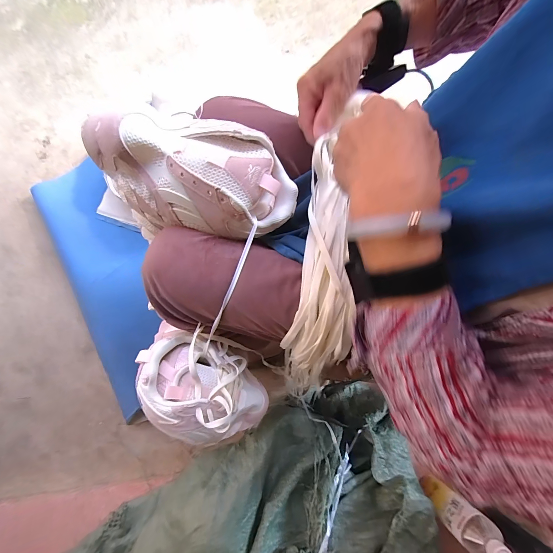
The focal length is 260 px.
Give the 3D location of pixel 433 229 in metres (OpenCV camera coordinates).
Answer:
(0.095, -0.028, 0.160)

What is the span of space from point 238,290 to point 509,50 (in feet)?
1.00

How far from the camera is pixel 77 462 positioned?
642 millimetres

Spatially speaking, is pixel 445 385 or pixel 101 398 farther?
pixel 101 398

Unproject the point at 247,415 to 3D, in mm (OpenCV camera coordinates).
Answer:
(-46, 225, 426)

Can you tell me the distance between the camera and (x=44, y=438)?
0.67m

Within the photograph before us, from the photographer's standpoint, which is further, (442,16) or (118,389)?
(118,389)

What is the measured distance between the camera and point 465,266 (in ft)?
0.66

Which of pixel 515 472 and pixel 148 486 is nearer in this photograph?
pixel 515 472

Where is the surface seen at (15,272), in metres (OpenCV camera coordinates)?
(-0.827, -0.012, 0.832)

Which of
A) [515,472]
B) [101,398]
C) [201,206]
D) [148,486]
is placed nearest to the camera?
[515,472]

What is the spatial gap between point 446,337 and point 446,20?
369 millimetres

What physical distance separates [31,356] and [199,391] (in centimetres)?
70.1

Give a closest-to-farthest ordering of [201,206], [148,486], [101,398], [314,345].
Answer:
[201,206] < [314,345] < [148,486] < [101,398]

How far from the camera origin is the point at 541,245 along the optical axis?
6.20 inches

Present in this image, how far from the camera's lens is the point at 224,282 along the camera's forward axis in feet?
0.99

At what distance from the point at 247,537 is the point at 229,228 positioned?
0.49 metres

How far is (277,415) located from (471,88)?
571 mm

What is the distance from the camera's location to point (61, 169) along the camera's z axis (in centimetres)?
95.5

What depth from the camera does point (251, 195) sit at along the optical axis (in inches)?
11.44

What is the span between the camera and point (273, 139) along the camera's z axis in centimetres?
37.3

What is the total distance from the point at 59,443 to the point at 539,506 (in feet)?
2.98

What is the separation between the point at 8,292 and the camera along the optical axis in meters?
0.80
